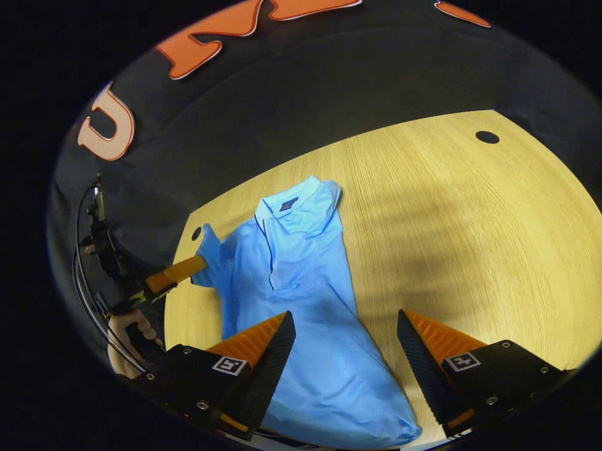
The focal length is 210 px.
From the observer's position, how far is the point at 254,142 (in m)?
0.46

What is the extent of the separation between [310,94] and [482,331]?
52.8 cm

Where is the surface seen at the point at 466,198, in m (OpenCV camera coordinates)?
(0.236, -0.048, 0.216)

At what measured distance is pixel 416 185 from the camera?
279 mm

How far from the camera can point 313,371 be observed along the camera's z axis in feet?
0.65

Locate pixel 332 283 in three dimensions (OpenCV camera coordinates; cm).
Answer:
(4.0, 9.0, 26.1)

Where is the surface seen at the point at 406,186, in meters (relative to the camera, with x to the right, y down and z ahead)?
(0.169, -0.075, 0.288)

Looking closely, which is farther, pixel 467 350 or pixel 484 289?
pixel 484 289

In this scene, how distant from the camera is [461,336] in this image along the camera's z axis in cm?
7.0

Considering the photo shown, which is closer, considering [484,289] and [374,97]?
[484,289]

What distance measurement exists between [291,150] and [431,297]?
0.49 metres

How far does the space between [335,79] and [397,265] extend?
0.40m

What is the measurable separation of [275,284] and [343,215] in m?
0.17

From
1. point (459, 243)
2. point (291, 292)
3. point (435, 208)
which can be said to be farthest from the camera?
point (291, 292)

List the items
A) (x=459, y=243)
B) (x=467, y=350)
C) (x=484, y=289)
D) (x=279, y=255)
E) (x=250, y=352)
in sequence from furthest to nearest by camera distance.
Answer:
(x=279, y=255)
(x=459, y=243)
(x=484, y=289)
(x=250, y=352)
(x=467, y=350)

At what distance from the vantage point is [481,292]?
0.14m

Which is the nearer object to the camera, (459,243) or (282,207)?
(459,243)

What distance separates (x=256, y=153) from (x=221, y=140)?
10.8 centimetres

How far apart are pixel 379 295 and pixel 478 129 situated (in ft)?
1.47

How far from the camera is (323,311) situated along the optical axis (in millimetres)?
242

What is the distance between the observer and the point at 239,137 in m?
0.43

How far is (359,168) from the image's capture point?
1.226 ft

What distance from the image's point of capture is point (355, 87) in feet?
1.02
